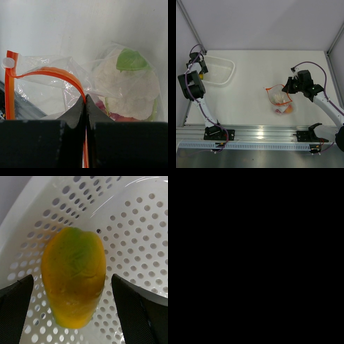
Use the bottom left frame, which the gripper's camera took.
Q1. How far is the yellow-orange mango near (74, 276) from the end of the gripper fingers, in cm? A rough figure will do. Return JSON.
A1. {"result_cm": 4}

